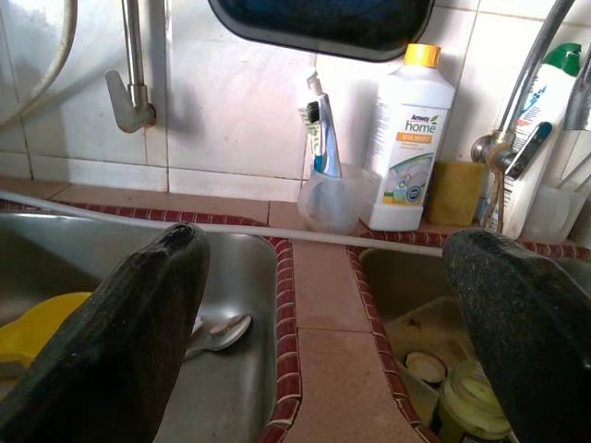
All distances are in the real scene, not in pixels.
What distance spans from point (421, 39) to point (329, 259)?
0.30 metres

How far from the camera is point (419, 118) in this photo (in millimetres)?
430

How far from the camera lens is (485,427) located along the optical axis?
0.29m

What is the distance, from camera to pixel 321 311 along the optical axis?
0.32 m

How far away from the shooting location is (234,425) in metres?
0.37

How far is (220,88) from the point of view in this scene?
480mm

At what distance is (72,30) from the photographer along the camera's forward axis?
385 mm

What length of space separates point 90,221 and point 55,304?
0.10 meters

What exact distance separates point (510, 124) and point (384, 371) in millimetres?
381

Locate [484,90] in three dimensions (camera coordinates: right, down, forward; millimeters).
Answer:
(251, -166, 490)

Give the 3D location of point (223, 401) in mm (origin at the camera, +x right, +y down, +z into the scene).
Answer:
(-75, 199, 398)

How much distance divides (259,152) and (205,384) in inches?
11.70

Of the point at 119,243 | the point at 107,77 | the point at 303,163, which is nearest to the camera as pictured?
the point at 107,77

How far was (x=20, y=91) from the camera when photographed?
0.47 m

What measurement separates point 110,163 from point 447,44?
468mm

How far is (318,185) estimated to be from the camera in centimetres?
42.8

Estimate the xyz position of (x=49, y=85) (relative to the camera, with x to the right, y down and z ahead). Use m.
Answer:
(-0.288, -0.154, 0.438)

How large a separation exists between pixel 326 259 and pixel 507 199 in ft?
0.88

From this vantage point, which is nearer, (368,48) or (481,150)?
(368,48)

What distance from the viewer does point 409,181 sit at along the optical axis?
1.492ft

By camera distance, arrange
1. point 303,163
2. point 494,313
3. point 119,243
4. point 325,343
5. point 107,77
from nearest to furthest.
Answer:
point 494,313, point 325,343, point 107,77, point 119,243, point 303,163

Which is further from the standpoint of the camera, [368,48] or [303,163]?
[303,163]

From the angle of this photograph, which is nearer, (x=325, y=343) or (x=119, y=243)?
(x=325, y=343)
